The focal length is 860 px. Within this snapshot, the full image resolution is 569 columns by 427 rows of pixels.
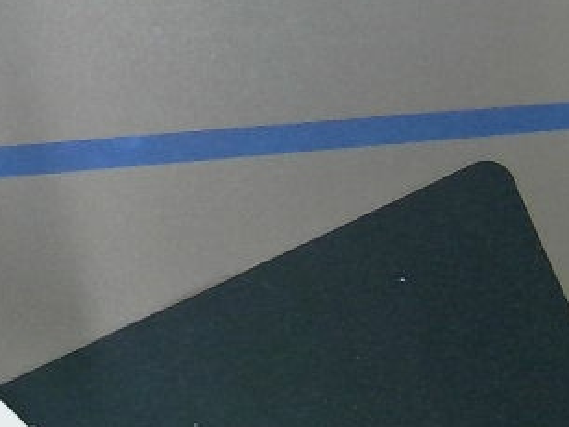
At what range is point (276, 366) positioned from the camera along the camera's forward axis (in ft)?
1.031

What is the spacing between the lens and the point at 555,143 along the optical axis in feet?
1.196

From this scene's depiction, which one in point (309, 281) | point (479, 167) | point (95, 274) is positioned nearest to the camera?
point (95, 274)

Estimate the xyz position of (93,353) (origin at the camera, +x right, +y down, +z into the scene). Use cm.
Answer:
(-6.7, 4.9, 29.5)

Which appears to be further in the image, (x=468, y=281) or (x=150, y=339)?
(x=468, y=281)

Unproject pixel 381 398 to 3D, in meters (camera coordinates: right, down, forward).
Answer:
(0.036, 0.069, 0.325)

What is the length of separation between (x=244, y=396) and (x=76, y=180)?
0.099 metres

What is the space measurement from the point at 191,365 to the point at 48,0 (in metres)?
0.142

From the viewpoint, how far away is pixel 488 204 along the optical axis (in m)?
0.351

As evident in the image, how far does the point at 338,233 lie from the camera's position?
331mm

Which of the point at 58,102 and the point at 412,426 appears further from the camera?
the point at 412,426

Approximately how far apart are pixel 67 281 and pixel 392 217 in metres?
0.126

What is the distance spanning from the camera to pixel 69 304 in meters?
0.295

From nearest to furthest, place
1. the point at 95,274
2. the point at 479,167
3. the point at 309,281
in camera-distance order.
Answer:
1. the point at 95,274
2. the point at 309,281
3. the point at 479,167

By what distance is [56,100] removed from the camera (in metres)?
0.306

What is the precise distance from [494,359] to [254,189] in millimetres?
114

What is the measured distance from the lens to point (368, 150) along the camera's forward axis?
339 mm

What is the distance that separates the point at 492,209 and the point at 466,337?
2.02 inches

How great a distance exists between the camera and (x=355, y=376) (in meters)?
0.323

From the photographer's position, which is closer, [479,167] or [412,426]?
[412,426]

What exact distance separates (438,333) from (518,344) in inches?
1.32

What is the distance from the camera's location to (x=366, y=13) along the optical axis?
34.8 centimetres

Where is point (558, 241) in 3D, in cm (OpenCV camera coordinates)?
(10.8, 1.2, 36.0)
